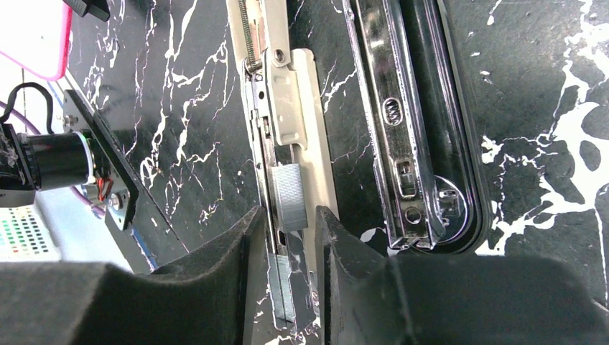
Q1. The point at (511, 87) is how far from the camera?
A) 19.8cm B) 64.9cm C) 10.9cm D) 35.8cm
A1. C

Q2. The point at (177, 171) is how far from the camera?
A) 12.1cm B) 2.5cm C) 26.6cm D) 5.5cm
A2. C

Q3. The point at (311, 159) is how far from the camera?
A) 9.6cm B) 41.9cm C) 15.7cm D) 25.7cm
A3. C

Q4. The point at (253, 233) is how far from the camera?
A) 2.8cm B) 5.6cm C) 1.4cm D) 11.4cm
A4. D

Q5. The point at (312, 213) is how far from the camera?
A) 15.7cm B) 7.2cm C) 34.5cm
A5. A

